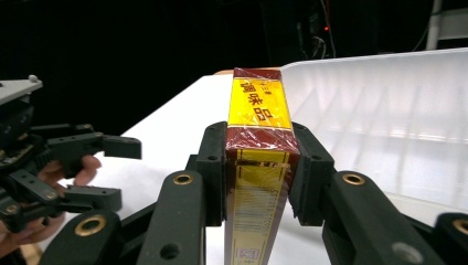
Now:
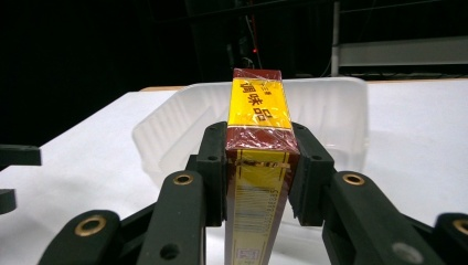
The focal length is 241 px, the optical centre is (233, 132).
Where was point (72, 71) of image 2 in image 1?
[148, 59]
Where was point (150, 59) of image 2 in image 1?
[217, 43]
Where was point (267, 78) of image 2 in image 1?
moved
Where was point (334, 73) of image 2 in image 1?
[431, 48]
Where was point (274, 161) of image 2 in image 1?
moved
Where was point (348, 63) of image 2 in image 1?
[451, 35]
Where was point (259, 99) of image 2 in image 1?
moved
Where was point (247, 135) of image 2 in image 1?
moved
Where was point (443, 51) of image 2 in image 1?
out of view
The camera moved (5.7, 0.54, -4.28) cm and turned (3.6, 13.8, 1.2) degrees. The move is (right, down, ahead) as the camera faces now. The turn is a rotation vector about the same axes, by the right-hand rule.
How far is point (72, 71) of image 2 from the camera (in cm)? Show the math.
Same point in image 1: (148, 59)
Lens distortion: small
Without the rotation = (148, 59) rotated by (-3.6, -13.8, -1.2) degrees = (76, 70)
Parallax in x = 76 - 72 = 4 px, too small to triangulate
Depth by eye: about 120.5 cm
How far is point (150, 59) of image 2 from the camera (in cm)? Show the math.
Same point in image 1: (217, 43)
Lens distortion: small
Without the rotation = (217, 43) rotated by (-3.6, -13.8, -1.2) degrees = (156, 57)
Parallax in x = 156 - 150 = 6 px, too small to triangulate
Depth by eye: about 155.0 cm
